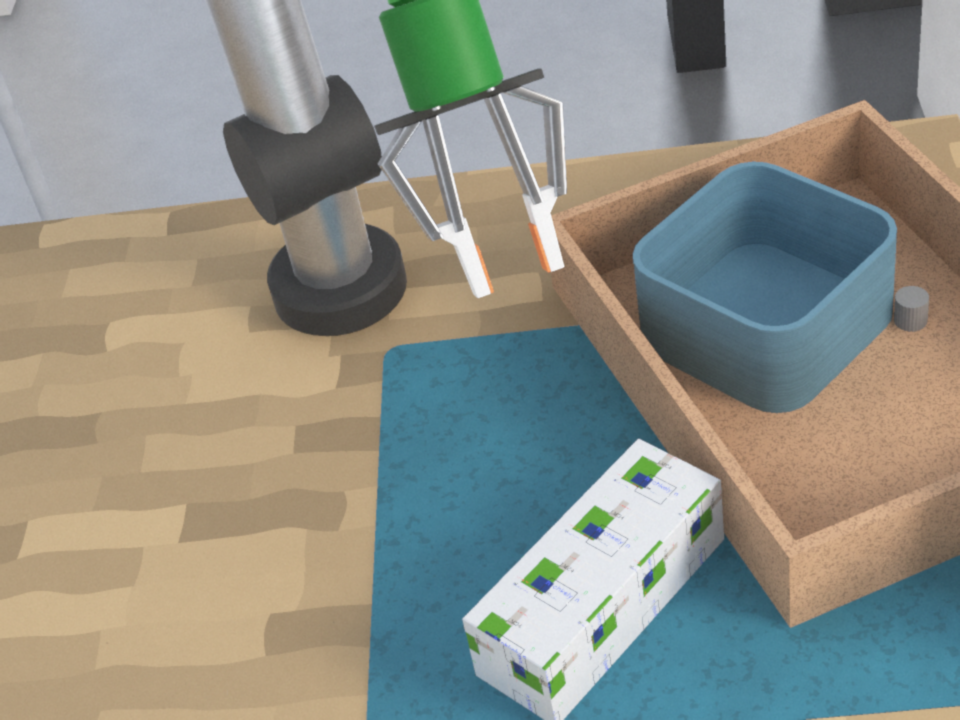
distance camera the box
1.06m
Let's figure out how wide the bin is.
0.19m
